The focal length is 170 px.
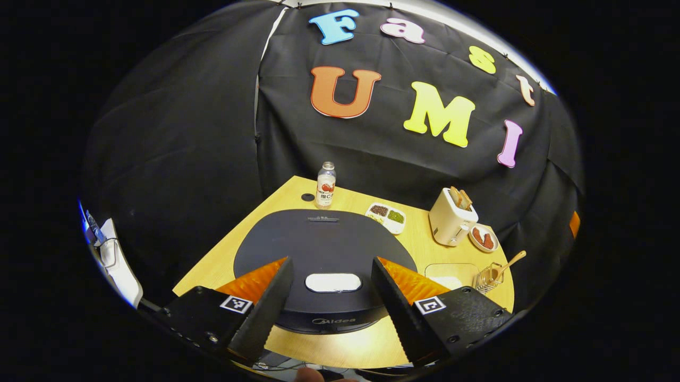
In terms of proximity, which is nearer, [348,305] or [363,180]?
[348,305]

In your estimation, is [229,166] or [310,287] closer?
[310,287]

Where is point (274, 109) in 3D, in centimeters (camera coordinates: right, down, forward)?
(-32.5, -47.8, 70.7)

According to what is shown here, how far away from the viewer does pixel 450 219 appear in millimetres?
486

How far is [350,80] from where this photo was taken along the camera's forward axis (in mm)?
603

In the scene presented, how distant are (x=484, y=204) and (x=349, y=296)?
0.934 m

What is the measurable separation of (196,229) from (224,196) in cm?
26.3

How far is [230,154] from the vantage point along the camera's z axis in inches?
27.01

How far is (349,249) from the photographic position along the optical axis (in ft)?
0.630

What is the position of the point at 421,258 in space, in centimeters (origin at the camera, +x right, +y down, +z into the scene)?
(26.8, 24.5, 47.3)

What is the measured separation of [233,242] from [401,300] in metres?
0.500

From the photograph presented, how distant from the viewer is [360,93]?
632 mm

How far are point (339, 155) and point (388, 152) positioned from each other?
0.772 feet

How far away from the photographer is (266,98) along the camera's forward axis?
67.5cm

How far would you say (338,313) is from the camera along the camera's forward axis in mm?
109

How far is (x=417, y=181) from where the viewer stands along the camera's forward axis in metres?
0.790

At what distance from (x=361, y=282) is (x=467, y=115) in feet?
2.962

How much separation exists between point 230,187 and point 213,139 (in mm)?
304

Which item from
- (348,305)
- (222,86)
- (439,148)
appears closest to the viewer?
(348,305)

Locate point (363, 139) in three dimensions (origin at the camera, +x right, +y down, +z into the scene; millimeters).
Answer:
(109, -281, 740)

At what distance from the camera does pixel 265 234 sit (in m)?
0.195

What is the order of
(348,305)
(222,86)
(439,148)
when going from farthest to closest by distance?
(439,148) → (222,86) → (348,305)

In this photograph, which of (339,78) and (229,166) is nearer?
(339,78)
